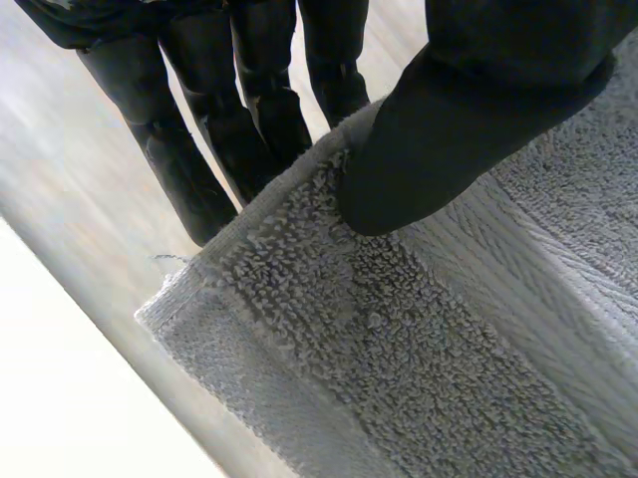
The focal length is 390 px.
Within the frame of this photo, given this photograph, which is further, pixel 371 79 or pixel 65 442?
pixel 371 79

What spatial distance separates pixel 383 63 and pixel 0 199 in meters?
0.555

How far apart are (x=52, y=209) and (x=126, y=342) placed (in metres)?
0.207

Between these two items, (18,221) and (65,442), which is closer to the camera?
(65,442)

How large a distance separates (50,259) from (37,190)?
95 millimetres

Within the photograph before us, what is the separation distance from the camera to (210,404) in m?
0.567

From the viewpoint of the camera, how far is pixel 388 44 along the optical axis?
1.790 ft

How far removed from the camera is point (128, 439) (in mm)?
437

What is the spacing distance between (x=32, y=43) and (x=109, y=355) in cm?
43.0

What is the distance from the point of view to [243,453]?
572mm

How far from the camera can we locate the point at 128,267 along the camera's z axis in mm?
546

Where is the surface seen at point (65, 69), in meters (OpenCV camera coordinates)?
(-0.344, -0.235, 0.524)

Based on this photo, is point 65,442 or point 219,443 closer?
point 65,442

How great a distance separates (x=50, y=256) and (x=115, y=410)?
22.9cm

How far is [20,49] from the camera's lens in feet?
1.705

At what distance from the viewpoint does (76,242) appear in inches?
21.03

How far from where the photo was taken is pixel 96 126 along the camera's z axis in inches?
20.92

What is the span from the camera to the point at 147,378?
1.784 ft

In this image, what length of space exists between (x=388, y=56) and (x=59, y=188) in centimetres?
48.9

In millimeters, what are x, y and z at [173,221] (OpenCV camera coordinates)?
(-205, -29, 550)

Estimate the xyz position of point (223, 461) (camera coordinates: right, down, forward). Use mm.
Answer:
(-138, 315, 556)
